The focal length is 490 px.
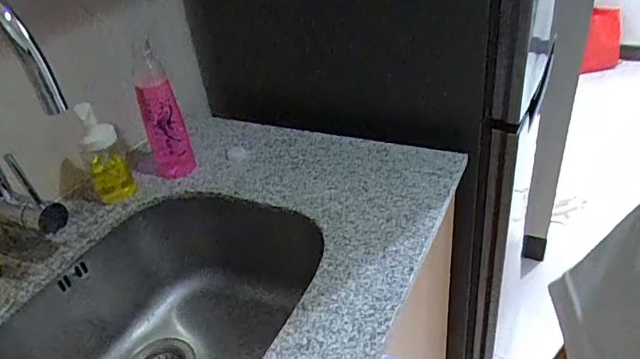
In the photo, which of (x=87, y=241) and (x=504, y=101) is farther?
(x=504, y=101)

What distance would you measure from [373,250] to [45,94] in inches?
16.07

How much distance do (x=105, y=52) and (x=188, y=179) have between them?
24.2cm

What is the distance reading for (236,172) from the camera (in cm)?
83.6

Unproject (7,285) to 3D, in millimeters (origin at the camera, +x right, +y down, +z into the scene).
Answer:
(-409, 139, 644)

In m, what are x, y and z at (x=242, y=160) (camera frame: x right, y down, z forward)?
(-0.139, -0.034, 0.875)

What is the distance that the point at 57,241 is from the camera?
0.714 meters

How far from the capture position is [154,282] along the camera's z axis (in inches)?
33.16

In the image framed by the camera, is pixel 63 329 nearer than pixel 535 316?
Yes

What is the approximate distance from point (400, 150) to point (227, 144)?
317mm

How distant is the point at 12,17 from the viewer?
45.6 centimetres

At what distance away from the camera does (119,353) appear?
79.8cm

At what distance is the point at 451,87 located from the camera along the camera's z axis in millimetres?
718

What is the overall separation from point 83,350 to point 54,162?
0.300 m

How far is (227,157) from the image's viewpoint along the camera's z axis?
2.870 feet

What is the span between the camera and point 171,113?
791 mm

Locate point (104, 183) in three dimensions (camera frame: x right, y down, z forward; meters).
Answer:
(-0.341, 0.007, 0.781)

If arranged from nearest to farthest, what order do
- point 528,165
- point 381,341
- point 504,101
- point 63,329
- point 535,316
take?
point 381,341, point 63,329, point 504,101, point 528,165, point 535,316

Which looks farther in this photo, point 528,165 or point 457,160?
point 528,165

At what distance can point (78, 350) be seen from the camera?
749 mm

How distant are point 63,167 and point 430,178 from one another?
1.941 ft

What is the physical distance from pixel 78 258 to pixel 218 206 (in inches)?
8.47

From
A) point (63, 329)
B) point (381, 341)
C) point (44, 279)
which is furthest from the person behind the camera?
point (63, 329)
